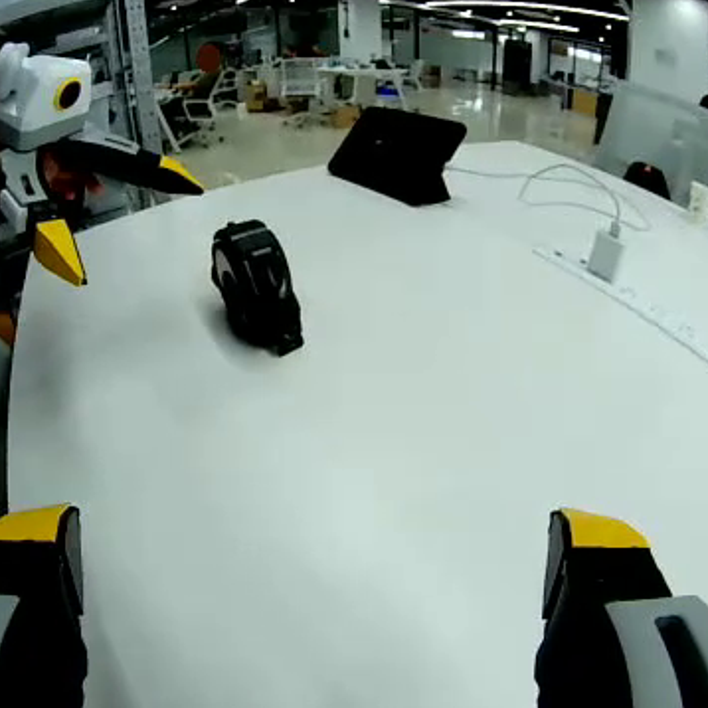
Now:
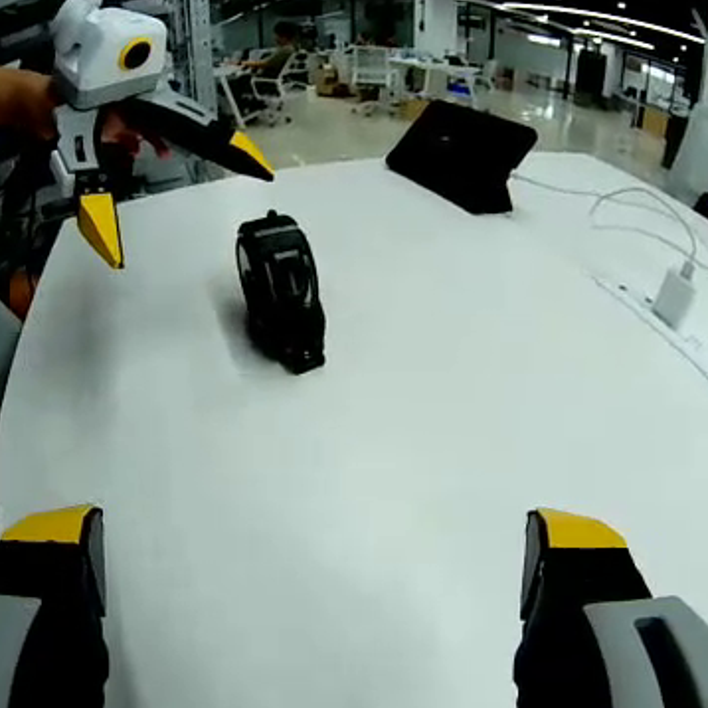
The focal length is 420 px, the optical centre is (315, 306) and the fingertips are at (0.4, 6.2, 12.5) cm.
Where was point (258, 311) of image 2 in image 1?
[239, 307]
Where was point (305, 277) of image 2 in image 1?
[280, 270]
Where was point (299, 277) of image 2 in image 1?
[276, 271]
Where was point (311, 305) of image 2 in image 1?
[286, 295]
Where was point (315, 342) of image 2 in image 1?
[294, 326]
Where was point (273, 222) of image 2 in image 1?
[245, 226]
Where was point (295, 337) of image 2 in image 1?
[277, 325]
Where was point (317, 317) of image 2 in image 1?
[293, 305]
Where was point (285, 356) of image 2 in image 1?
[271, 340]
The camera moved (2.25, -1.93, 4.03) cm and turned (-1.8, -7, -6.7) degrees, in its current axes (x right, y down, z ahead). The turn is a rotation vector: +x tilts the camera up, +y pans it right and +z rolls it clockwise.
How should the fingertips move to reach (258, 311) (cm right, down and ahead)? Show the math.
Match in image 1: (239, 307)
Lens distortion: small
Without the rotation = (239, 307) rotated by (1.8, 7, 6.7) degrees = (292, 288)
Shift in x = 292 − 258 = 34 px
Pixels from centre = 292 − 315 = -23 px
Depth = (focal length × move right − pixels from centre × move ahead) ÷ shift = (420 × 2.25 − (-23) × 4.03) ÷ 34 = (945 − (-92.69)) ÷ 34 = 1037.69 ÷ 34 = 30.5 cm
Right of the camera = (x − centre x) × depth ÷ focal length = (258 − 315) × 30.5 ÷ 420 = -4.1 cm
Down from the camera = (y − centre y) × depth ÷ focal length = (311 − 306) × 30.5 ÷ 420 = 0.4 cm
Offset = (right, down, depth) − fingertips = (-4.1, 0.4, 30.5) − (0.4, 6.2, 12.5) = (-4.5, -5.8, 18.0) cm
Between the fingers? no
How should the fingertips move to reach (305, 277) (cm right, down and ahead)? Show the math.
Match in image 1: (280, 270)
Lens distortion: small
Without the rotation = (280, 270) rotated by (1.8, 7, 6.7) degrees = (336, 256)
Shift in x = 336 − 305 = 31 px
Pixels from centre = 336 − 315 = 21 px
Depth = (focal length × move right − pixels from centre × move ahead) ÷ shift = (420 × 2.25 − 21 × 4.03) ÷ 31 = (945 − 84.63) ÷ 31 = 860.37 ÷ 31 = 27.8 cm
Right of the camera = (x − centre x) × depth ÷ focal length = (305 − 315) × 27.8 ÷ 420 = -0.7 cm
Down from the camera = (y − centre y) × depth ÷ focal length = (277 − 306) × 27.8 ÷ 420 = -1.9 cm
Offset = (right, down, depth) − fingertips = (-0.7, -1.9, 27.8) − (0.4, 6.2, 12.5) = (-1.1, -8.1, 15.3) cm
Between the fingers? no
